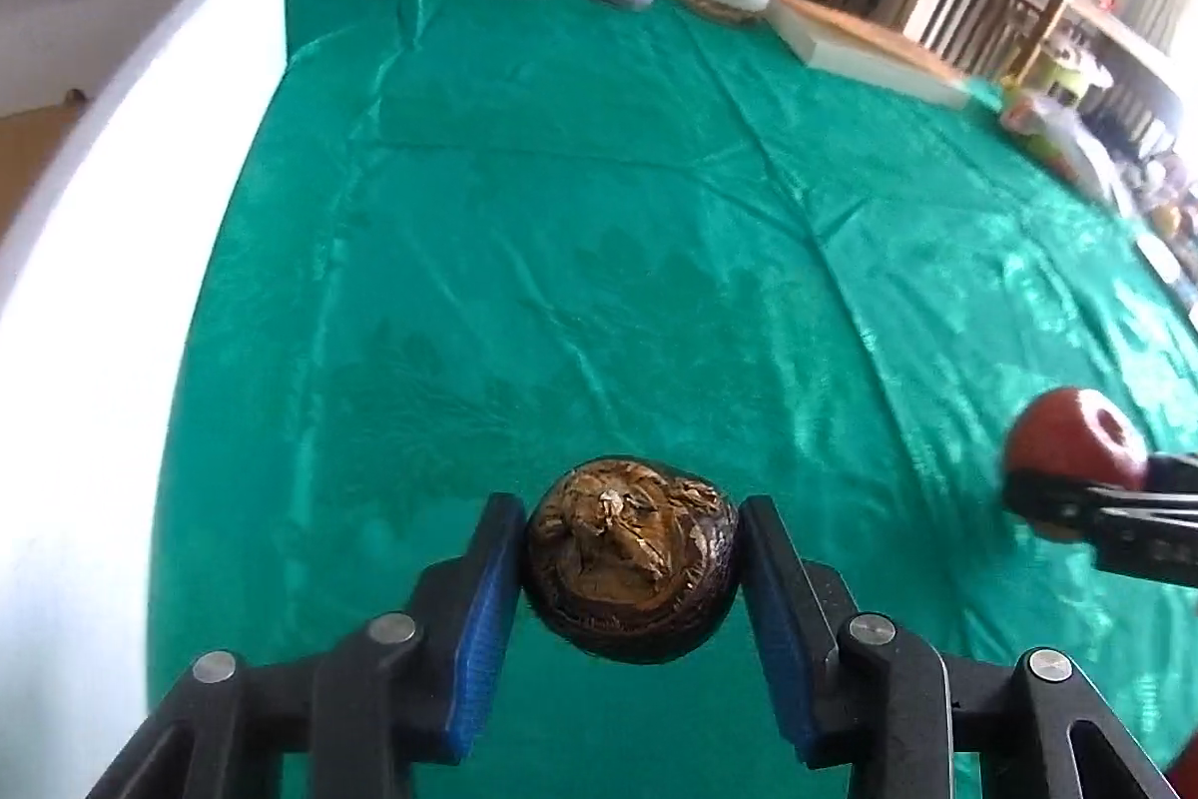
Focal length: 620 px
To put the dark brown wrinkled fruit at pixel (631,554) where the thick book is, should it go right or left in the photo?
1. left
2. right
2
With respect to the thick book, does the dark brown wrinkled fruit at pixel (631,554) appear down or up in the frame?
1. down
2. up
1
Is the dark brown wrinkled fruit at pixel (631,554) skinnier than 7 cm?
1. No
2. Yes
2
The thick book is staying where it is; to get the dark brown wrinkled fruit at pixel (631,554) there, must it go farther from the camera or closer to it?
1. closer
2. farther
2
